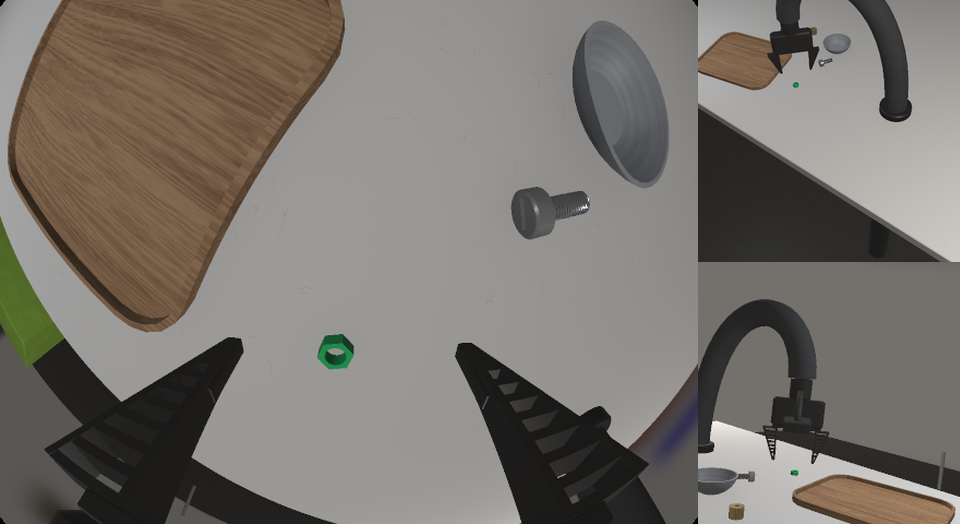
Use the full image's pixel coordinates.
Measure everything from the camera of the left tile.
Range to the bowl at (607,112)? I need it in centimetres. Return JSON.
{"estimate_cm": 8.6}
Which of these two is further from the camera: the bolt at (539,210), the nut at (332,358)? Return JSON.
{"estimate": "nut"}
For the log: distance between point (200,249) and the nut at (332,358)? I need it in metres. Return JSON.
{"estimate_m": 0.085}
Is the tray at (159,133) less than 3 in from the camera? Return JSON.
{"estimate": false}
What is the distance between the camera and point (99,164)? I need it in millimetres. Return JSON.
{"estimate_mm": 101}
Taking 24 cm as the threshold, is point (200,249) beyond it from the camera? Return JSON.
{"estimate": false}
